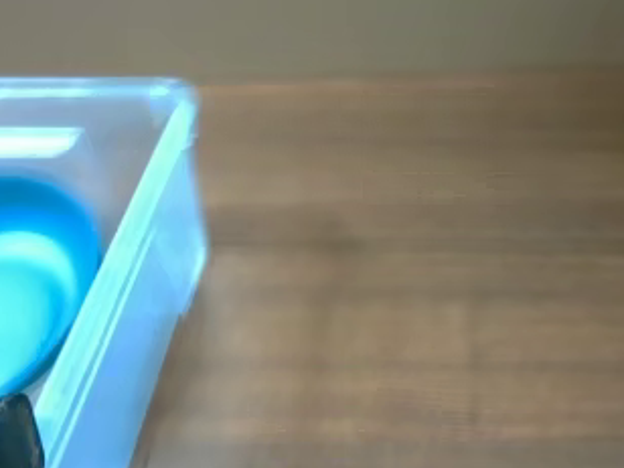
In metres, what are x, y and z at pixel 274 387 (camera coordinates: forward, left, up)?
(0.430, 0.023, -0.097)

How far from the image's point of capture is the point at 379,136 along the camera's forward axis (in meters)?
0.588

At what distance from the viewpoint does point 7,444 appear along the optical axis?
0.299 feet

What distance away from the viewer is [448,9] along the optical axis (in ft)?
1.972

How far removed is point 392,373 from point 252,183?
218 millimetres

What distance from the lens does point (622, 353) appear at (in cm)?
41.4

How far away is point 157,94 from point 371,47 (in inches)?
10.68

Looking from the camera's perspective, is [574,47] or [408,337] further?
[574,47]

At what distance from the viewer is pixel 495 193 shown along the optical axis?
524 millimetres

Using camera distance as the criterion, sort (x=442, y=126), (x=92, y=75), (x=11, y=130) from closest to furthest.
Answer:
(x=11, y=130)
(x=442, y=126)
(x=92, y=75)

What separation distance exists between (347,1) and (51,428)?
460mm

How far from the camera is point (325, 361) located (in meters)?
0.439

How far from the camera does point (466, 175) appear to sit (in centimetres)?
54.2

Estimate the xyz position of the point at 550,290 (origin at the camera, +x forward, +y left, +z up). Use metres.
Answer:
(0.454, -0.168, -0.040)

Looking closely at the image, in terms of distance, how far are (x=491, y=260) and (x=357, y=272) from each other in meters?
0.099

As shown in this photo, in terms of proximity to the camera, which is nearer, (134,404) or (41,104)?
(134,404)

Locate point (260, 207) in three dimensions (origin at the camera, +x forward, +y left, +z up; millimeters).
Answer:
(544, 41, 22)

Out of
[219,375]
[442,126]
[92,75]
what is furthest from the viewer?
[92,75]

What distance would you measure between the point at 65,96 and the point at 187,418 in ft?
0.753

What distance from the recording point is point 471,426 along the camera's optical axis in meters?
0.395

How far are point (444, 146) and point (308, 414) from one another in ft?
0.887

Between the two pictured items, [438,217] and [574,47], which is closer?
[438,217]

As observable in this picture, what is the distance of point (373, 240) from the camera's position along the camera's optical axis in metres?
0.505
